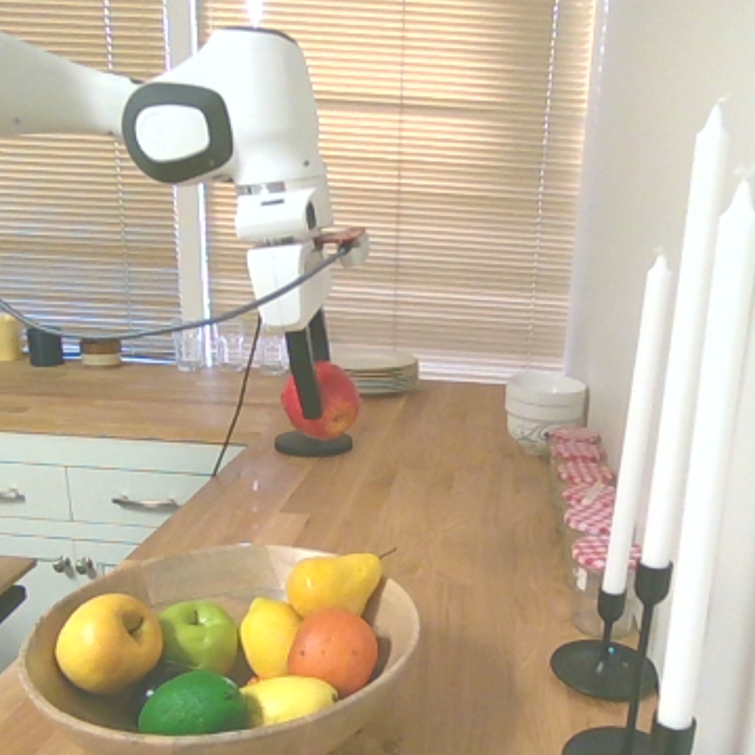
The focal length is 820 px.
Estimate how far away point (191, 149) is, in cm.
72.3
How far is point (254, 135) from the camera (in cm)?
72.3
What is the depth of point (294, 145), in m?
0.735
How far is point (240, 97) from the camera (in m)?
0.713
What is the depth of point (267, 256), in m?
0.712
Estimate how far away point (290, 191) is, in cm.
74.0
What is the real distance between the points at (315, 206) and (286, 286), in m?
0.090
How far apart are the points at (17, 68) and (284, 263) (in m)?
0.339
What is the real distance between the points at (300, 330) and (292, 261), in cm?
7.8
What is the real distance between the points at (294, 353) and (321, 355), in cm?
8.6
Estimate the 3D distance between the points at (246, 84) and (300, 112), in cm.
5.0
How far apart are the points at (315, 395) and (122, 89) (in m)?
0.373
